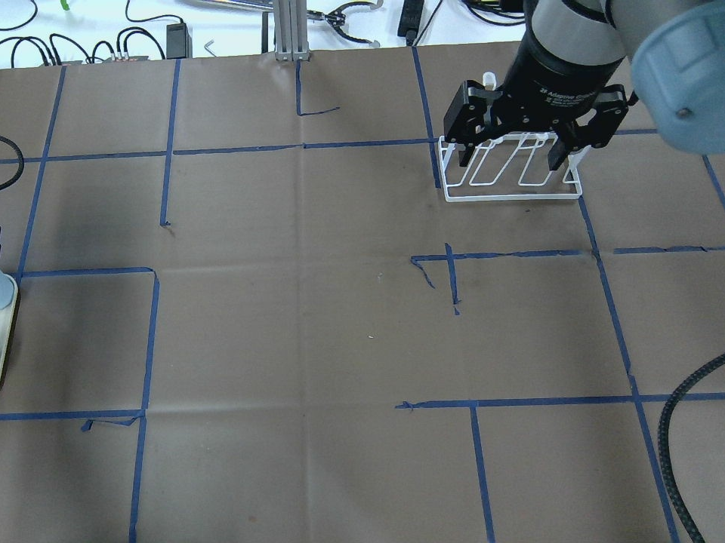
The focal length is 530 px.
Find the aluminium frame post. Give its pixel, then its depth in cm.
(291, 42), 102.9 cm
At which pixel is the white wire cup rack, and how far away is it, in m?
(511, 167), 0.935 m
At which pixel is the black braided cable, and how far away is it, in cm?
(720, 360), 33.9 cm
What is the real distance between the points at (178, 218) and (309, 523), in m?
0.538
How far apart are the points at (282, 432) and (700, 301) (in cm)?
68.2
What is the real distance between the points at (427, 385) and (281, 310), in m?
0.254
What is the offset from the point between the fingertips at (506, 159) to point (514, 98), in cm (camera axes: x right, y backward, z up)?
-3.9, 11.3, 2.8
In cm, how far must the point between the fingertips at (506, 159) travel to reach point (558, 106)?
13.5
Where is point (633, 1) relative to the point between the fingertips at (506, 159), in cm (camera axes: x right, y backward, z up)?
-4.7, 28.0, 2.4
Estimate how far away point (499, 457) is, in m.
0.742
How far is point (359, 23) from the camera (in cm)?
121.4
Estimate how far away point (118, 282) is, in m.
0.894
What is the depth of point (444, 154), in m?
0.937
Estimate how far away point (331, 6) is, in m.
1.236
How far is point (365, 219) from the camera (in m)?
0.911
